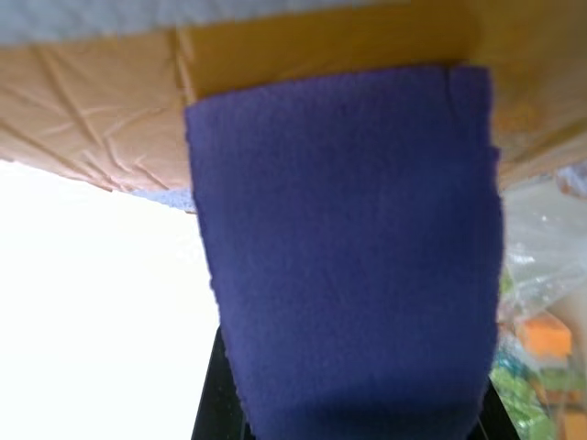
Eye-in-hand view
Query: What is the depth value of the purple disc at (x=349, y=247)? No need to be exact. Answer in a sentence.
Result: The distance from the camera to the purple disc at (x=349, y=247) is 2 inches.
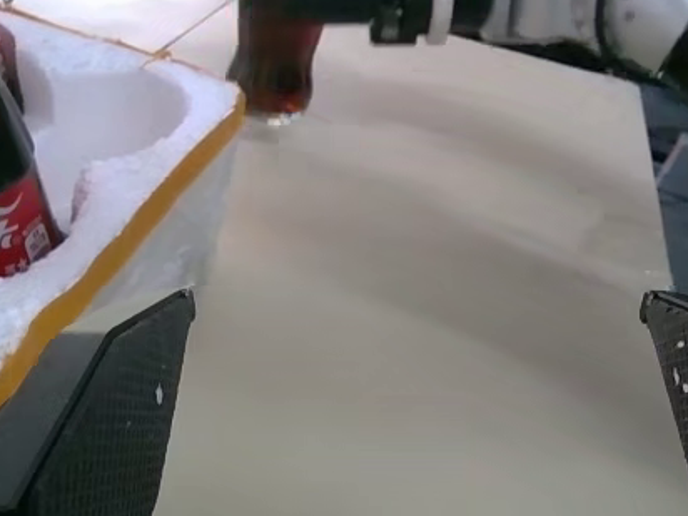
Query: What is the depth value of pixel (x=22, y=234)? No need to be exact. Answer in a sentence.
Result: The distance from the camera to pixel (x=22, y=234) is 7 inches.
